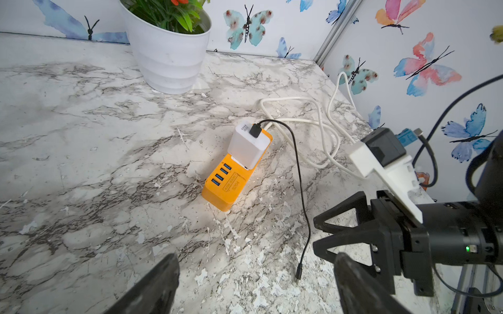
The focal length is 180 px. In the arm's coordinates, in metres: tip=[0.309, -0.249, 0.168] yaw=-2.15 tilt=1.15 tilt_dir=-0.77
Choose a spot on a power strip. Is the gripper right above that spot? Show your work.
Power strip: at (222, 187)
Where the gripper would land: (204, 282)
Error right in the image ≈ 0.001 m
Error up in the image ≈ 0.102 m
Image right, in the arm's axes = (cos(yaw), sin(yaw)) = (cos(-2.15), sin(-2.15)) = (-0.547, -0.837)
Image up, in the arm's axes = (-sin(yaw), cos(yaw)) = (0.837, -0.547)
Move = error right · image right + error up · image up = 0.001 · (-0.547, -0.837) + 0.102 · (0.837, -0.547) = (0.085, -0.057) m
Target = tip + move = (0.309, -0.249) + (0.085, -0.057) = (0.394, -0.306) m
Distance to move = √(0.085² + (-0.057)²) = 0.102 m
Lined up (within 0.02 m)? 0.102 ≥ 0.02, so no
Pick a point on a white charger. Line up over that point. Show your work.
White charger: at (246, 148)
Where the gripper would land: (204, 282)
Error right in the image ≈ 0.023 m
Error up in the image ≈ 0.147 m
Image right, in the arm's axes = (cos(yaw), sin(yaw)) = (cos(-2.15), sin(-2.15)) = (-0.547, -0.837)
Image up, in the arm's axes = (-sin(yaw), cos(yaw)) = (0.837, -0.547)
Move = error right · image right + error up · image up = 0.023 · (-0.547, -0.837) + 0.147 · (0.837, -0.547) = (0.110, -0.100) m
Target = tip + move = (0.309, -0.249) + (0.110, -0.100) = (0.419, -0.349) m
Distance to move = √(0.110² + (-0.100)²) = 0.149 m
Already lined up (within 0.02 m)? 0.149 ≥ 0.02, so no
